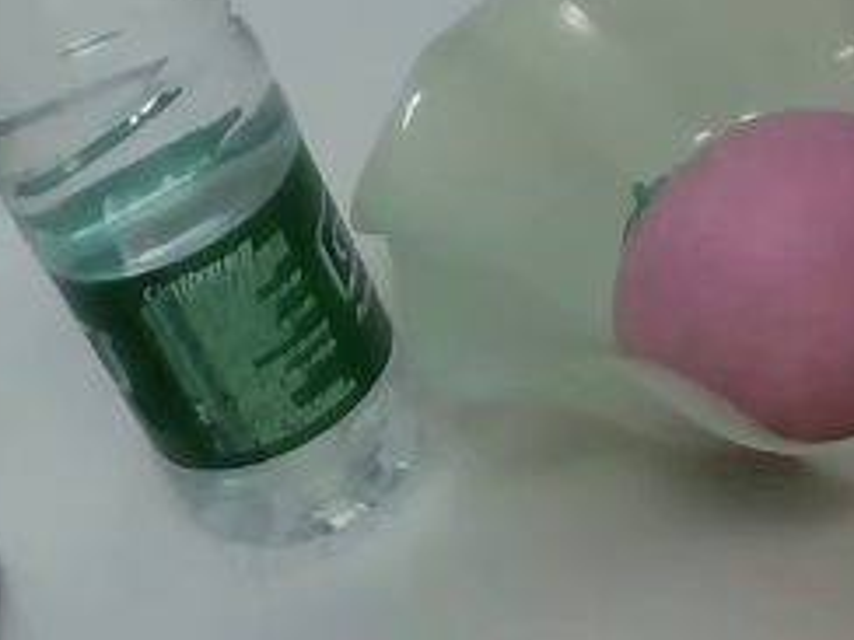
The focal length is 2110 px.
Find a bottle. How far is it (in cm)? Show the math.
Location: (134, 131)
Edges: (9, 207), (272, 76)
Apparent size = √((272 − 9)² + (207 − 76)²) = 294 px
True size ≈ 5.7 cm
Depth = focal length × true size ÷ apparent size = 2110 × 5.7 ÷ 294 = 40.9 cm
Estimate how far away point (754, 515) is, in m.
0.406
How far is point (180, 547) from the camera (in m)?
0.474
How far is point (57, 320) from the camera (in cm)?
57.3
